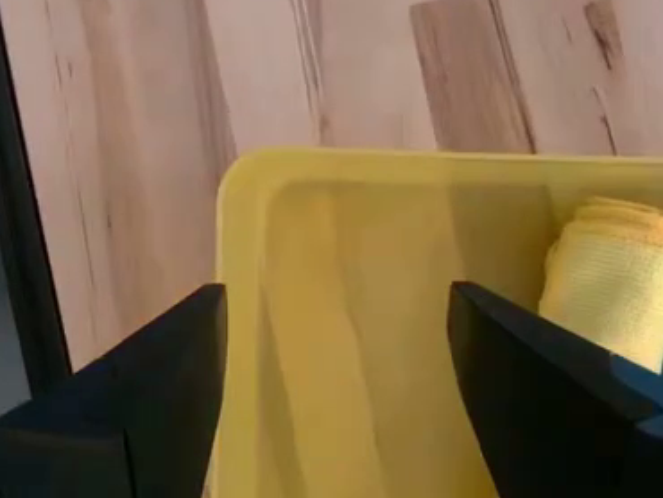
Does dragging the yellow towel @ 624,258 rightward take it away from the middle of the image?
yes
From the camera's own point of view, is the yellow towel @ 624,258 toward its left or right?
right
